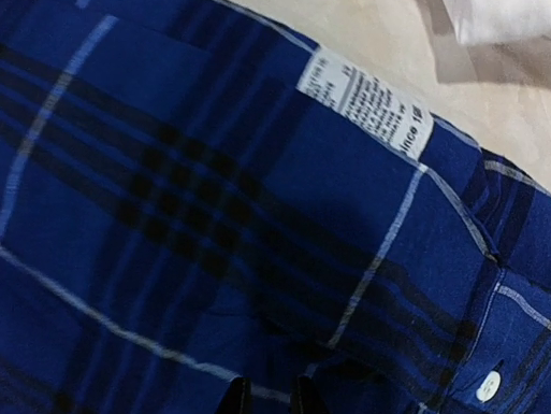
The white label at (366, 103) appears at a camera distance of 120 millimetres.
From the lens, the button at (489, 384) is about 117 millimetres away.
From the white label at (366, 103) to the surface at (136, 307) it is 103 millimetres.
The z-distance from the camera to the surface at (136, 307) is 111 millimetres.
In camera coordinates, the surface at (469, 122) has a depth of 147 millimetres.
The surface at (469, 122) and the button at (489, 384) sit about 112 millimetres from each other.
